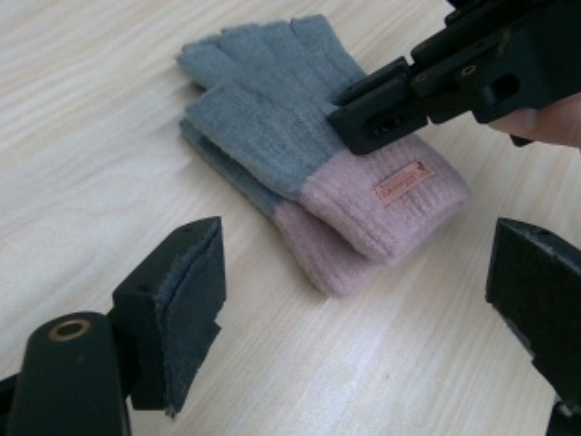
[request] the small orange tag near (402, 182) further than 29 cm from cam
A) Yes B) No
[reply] B) No
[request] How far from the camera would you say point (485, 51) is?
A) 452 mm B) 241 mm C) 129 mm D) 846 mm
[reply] C) 129 mm
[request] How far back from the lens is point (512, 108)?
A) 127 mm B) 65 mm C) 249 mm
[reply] A) 127 mm
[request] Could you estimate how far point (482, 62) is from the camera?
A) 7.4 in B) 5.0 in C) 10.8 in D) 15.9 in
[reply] B) 5.0 in
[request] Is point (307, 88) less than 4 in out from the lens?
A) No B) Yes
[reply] A) No
